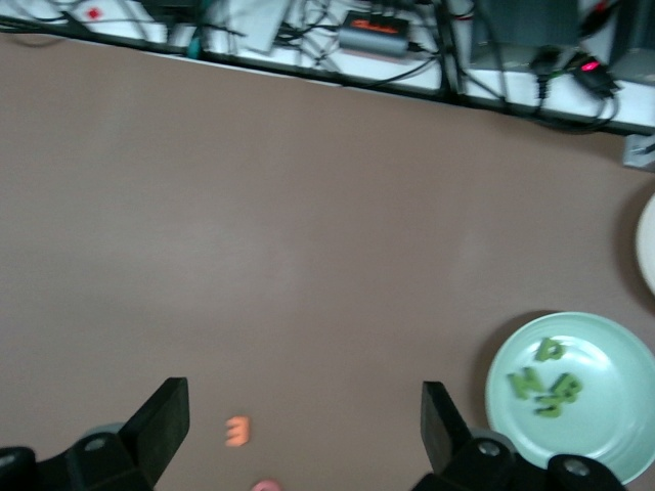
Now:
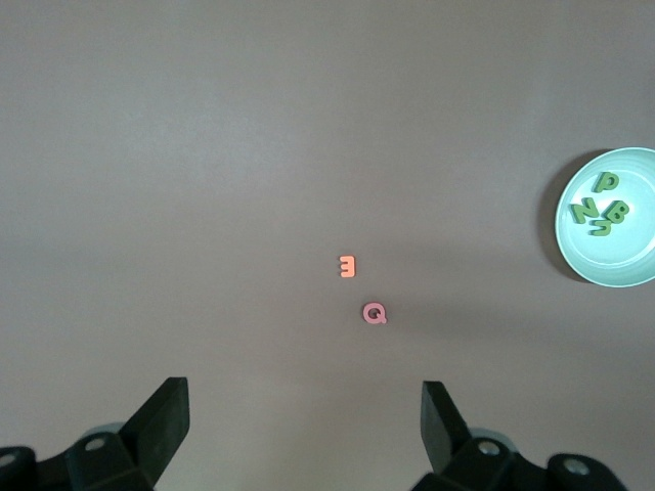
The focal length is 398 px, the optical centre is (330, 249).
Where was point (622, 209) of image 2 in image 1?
[573, 385]
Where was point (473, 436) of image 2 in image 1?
on the gripper
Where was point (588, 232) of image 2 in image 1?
[533, 412]
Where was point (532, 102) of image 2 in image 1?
[456, 254]
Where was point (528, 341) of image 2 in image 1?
out of view
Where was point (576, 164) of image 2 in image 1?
[512, 324]
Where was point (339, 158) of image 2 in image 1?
[239, 302]
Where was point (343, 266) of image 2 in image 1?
[234, 429]
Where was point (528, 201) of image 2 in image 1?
[457, 366]
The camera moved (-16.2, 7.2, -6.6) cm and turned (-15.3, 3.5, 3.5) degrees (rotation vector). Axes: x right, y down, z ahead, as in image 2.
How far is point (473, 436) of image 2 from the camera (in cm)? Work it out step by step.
In image 1: it moves with the camera, so can't triangulate
Depth by eye ~ 11.5 cm
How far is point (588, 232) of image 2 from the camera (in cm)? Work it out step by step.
In image 1: (533, 412)
Lens distortion: small
With the camera's turn undone = (533, 412) rotated by (15.3, -3.5, -3.5) degrees = (497, 284)
Disparity in x = 497 - 588 = -91 px
Pixels from centre = 497 - 330 = 167 px
Depth = (focal length * move right - pixels from centre * move ahead) / disparity = (398 * (-16.2) - 167 * (-6.6)) / (-91) = (-6447.6 - (-1102.2)) / (-91) = -5345.4 / (-91) = 58.7 cm
